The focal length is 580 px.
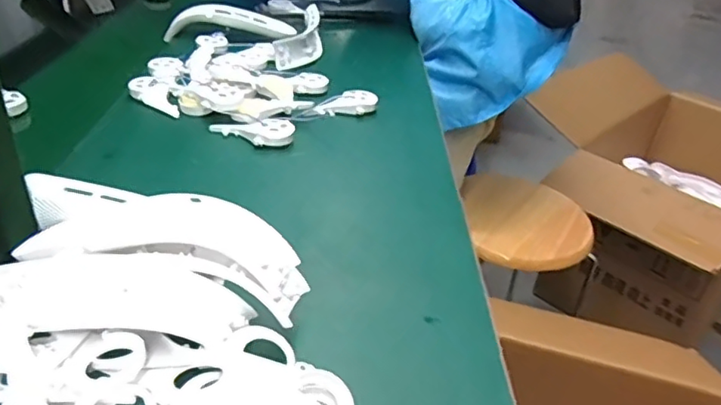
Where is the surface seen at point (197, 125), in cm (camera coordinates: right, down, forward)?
(-18.5, -8.7, 66.3)

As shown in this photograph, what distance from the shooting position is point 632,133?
1.941m

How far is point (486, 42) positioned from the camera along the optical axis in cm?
94.3

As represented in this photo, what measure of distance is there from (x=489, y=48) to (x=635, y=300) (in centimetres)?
86.8

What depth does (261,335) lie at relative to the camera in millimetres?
366

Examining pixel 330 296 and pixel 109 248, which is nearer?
pixel 109 248

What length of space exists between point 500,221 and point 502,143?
160.1 centimetres

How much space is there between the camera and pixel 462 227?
1.762ft

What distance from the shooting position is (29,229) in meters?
0.432

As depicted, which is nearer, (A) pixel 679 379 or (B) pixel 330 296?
(B) pixel 330 296

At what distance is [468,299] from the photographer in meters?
0.446

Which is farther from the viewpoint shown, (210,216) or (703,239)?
(703,239)

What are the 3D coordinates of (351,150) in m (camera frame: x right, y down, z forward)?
(-0.010, -0.058, 0.660)

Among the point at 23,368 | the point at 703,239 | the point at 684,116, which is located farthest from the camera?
the point at 684,116

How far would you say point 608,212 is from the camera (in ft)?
4.048

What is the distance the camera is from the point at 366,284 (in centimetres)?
45.6

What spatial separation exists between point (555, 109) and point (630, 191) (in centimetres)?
78.8

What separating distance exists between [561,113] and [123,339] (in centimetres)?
188.3

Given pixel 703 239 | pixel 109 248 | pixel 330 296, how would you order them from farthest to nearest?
pixel 703 239, pixel 330 296, pixel 109 248

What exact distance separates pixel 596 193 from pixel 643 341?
16.38 inches

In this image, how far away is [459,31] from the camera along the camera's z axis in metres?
0.948

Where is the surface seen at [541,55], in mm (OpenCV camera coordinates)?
(313, -254, 1010)

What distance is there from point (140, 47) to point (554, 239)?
0.873m
